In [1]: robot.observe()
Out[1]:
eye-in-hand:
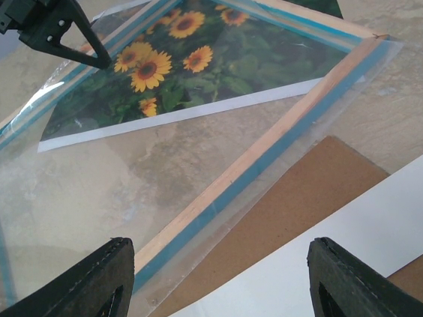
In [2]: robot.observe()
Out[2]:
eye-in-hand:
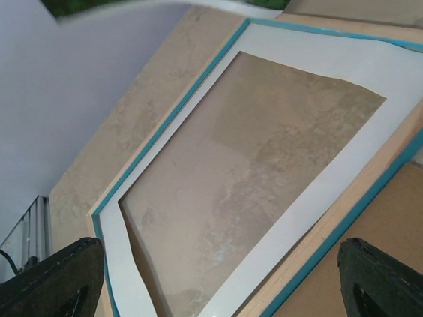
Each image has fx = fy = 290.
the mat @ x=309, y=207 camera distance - 25.9 centimetres
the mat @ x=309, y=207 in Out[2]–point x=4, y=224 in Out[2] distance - 82.1 centimetres
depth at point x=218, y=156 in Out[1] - 27.8 centimetres
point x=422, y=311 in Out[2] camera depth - 6.0 centimetres
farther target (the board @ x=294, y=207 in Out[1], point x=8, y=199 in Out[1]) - Point x=8, y=199 in Out[1]
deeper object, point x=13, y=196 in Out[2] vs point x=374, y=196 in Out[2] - Point x=13, y=196 in Out[2]
